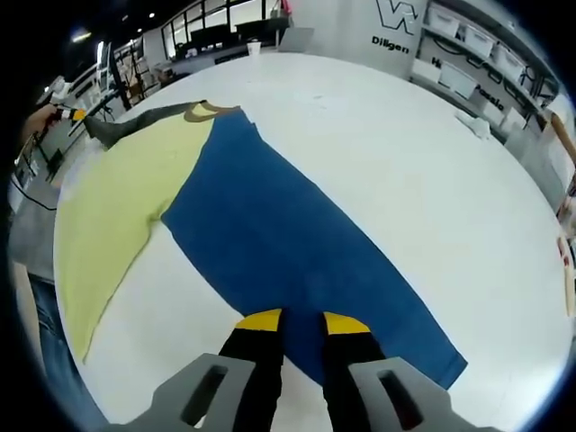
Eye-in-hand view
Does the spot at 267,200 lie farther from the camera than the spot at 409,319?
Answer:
Yes
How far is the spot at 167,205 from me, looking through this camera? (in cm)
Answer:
Around 15.9 centimetres
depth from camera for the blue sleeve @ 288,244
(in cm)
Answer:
Around 14.6 centimetres
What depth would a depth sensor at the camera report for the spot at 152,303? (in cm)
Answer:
Around 11.4 centimetres
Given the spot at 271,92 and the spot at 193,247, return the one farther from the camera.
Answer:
The spot at 271,92
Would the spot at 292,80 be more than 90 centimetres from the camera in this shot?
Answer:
No
